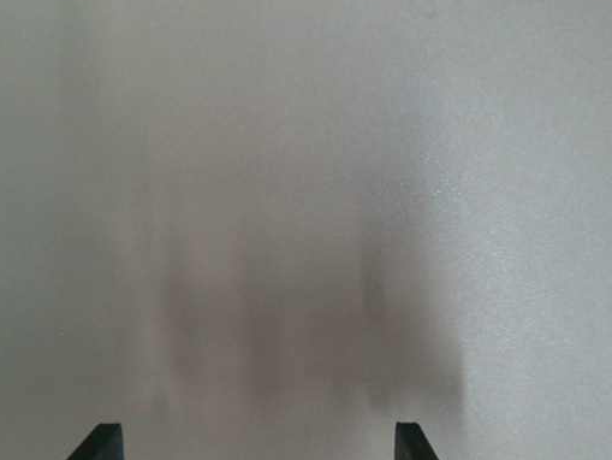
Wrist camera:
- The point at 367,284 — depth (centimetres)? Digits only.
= 17.3
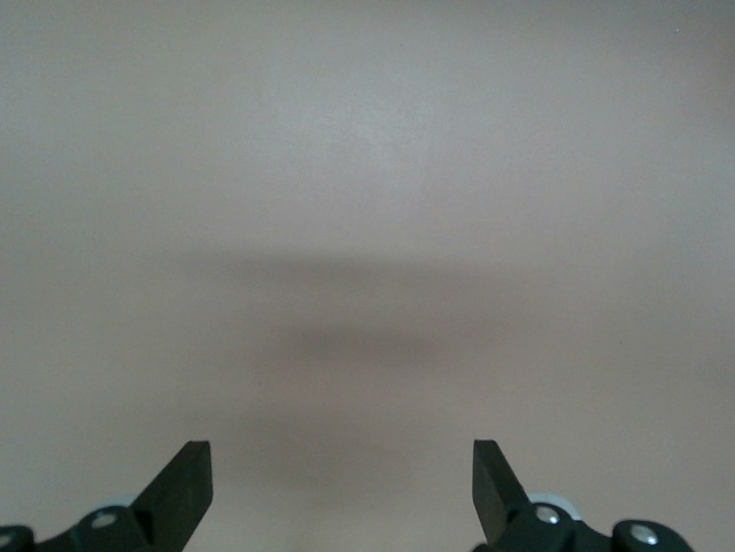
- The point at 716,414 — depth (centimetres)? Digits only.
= 55.4
